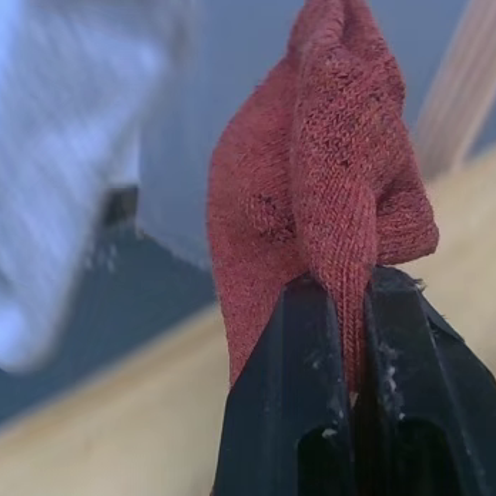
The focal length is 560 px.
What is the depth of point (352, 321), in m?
0.08
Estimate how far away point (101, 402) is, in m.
0.24
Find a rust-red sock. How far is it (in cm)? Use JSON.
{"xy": [325, 187], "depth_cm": 9.3}
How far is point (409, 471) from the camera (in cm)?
6.5
